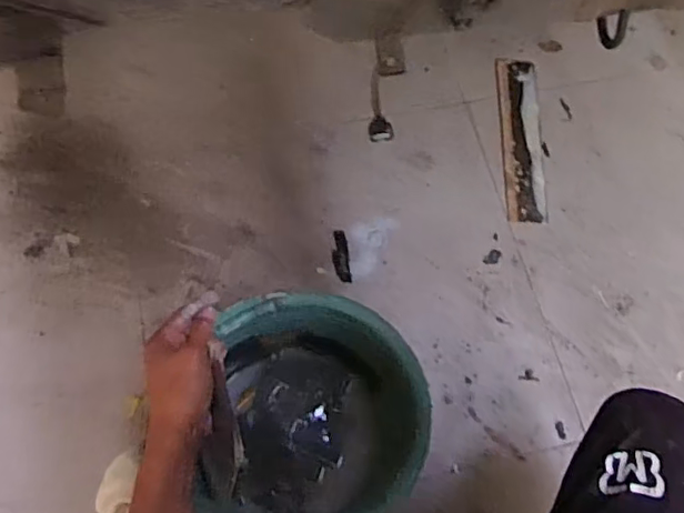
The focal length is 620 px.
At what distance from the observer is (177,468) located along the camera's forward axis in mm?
509

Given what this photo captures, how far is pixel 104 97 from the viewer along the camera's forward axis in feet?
3.297

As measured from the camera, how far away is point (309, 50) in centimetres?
102.2

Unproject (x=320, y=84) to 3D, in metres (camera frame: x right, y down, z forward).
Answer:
(-0.036, -0.288, 1.047)

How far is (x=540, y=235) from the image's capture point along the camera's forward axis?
992 mm

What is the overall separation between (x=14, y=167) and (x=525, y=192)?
32.82 inches

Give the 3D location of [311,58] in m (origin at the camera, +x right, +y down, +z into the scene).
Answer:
(-0.051, -0.328, 1.031)

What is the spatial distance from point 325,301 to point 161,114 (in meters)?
0.493

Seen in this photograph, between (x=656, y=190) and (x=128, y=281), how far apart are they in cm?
86.1

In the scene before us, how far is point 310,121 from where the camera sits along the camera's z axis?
3.468 feet

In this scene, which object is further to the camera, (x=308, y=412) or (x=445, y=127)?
(x=445, y=127)

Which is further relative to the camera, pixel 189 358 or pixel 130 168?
pixel 130 168

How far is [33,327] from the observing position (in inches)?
35.33

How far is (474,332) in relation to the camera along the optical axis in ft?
3.065

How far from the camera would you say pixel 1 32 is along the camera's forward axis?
0.737 meters

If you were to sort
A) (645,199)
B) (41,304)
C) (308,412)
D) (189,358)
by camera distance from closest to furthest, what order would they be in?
(189,358)
(308,412)
(41,304)
(645,199)

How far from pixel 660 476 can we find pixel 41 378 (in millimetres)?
768

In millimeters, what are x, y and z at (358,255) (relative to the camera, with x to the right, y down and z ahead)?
(25, -1, 976)

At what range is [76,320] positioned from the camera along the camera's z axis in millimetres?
915

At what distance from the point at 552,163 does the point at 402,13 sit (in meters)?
0.511

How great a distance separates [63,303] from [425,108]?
0.665 m

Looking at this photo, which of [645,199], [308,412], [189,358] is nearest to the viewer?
[189,358]

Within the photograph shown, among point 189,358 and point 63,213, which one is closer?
point 189,358
